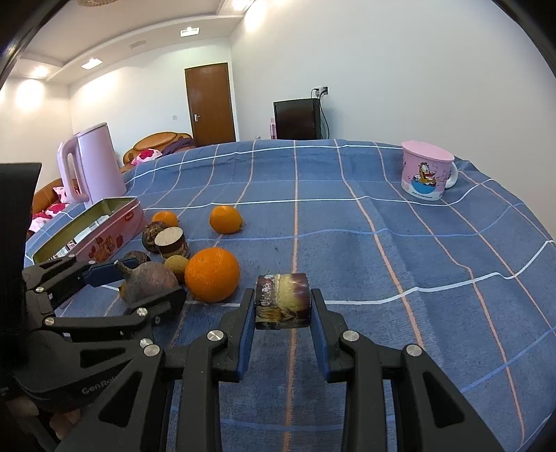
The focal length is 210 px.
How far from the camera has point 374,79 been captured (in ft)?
3.093

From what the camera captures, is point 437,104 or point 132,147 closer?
point 437,104

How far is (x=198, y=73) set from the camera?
3047 millimetres

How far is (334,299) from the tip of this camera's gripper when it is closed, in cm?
5.1

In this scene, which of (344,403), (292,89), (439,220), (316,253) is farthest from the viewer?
(292,89)

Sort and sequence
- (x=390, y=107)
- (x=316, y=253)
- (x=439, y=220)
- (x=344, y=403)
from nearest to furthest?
(x=344, y=403), (x=316, y=253), (x=439, y=220), (x=390, y=107)

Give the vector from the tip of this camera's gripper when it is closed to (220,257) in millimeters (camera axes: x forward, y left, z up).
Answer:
(33, 48, 23)

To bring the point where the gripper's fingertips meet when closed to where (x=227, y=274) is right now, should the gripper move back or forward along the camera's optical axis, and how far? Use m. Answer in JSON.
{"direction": "forward", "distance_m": 0.028}

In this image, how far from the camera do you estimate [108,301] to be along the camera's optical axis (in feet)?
0.527

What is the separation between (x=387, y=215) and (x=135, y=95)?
4663 mm

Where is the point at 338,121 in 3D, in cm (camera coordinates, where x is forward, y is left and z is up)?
(141.9, -44.5, 90.0)

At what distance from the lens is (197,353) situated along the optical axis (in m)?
0.062

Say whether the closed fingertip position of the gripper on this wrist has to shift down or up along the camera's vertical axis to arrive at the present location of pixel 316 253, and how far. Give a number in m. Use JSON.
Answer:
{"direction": "up", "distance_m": 0.023}

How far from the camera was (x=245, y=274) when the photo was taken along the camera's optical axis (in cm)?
19.2

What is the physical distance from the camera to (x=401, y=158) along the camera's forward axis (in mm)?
373

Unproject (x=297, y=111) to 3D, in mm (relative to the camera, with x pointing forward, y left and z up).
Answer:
(1590, -152, 1096)

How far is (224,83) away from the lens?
339.9cm

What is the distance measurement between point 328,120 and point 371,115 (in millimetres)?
490

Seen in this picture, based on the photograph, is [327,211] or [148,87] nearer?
[327,211]

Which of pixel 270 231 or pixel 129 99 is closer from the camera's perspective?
pixel 270 231

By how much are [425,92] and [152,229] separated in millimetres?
1235

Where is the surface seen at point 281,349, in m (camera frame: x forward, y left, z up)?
(0.128, -0.001, -0.073)

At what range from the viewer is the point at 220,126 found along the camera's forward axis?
3849 millimetres

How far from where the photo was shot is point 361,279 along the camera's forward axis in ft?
0.564

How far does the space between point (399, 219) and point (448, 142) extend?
0.906 meters

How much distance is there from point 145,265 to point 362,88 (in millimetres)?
1502

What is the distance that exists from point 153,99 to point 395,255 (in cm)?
460.7
